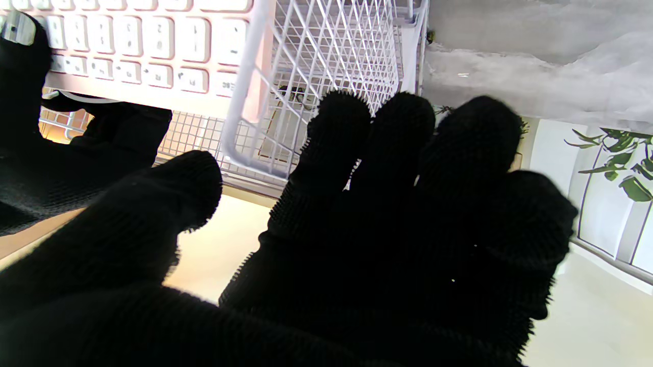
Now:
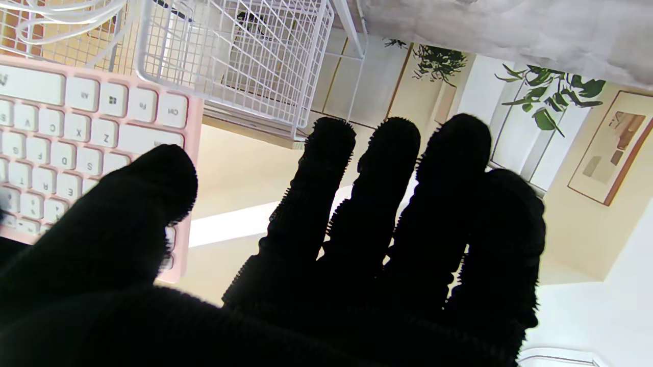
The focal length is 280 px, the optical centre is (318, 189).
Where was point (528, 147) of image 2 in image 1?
[620, 223]
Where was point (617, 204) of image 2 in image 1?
out of view
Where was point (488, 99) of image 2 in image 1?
[561, 167]
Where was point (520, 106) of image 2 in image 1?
[602, 174]
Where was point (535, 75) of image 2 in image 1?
[615, 140]
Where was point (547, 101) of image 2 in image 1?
[634, 168]
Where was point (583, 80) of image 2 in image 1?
out of view
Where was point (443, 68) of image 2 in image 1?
hidden
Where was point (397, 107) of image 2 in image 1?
hidden
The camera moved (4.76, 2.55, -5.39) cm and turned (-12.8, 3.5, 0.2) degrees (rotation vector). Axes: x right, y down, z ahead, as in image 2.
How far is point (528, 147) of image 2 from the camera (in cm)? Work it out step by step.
Match in image 1: (620, 223)
Lens distortion: too large to triangulate
Depth ≈ 45.7 cm
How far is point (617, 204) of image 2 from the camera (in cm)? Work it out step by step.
Match in image 1: out of view, so can't triangulate
Depth ≈ 42.0 cm
